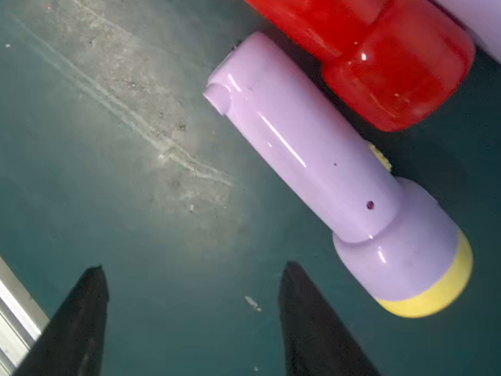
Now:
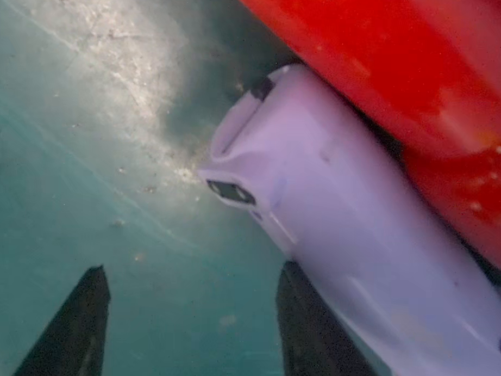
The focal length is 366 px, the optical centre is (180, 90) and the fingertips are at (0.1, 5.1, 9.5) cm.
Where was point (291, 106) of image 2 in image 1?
[245, 50]
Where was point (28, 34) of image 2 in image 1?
[99, 27]
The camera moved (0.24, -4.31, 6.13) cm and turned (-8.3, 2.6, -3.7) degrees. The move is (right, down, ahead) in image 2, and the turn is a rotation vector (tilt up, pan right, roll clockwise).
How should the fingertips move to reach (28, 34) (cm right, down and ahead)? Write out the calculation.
In image 1: (99, 27)
Lens distortion: small
With the camera's turn undone = (99, 27) rotated by (8.3, -2.6, 3.7) degrees = (84, -36)
Parallax in y = -36 − 34 = -70 px
Pixels from centre = -36 − 90 = -126 px
Depth = (focal length × move down − pixels from centre × move ahead) ÷ parallax = (366 × (-4.31) − (-126) × 6.13) ÷ (-70) = (-1577.46 − (-772.38)) ÷ (-70) = -805.08 ÷ (-70) = 11.5 cm
Right of the camera ≈ -4.8 cm
Down from the camera ≈ -1.6 cm
Offset = (right, down, depth) − fingertips = (-4.8, -1.6, 11.5) − (0.1, 5.1, 9.5) = (-4.9, -6.7, 2.0) cm
Would closing now pinch that exact spot? no
